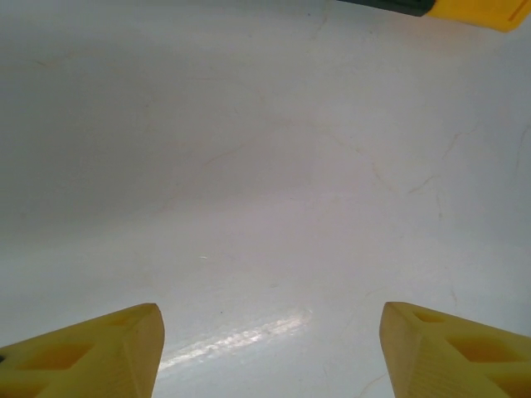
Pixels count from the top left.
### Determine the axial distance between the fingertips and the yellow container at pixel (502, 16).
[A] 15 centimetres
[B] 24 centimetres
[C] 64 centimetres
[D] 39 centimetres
B

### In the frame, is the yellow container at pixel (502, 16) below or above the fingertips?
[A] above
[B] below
A

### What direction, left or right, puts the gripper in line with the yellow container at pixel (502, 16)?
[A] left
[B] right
B

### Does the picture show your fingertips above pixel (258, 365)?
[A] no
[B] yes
B

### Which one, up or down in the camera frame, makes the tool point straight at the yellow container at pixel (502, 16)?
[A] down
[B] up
B

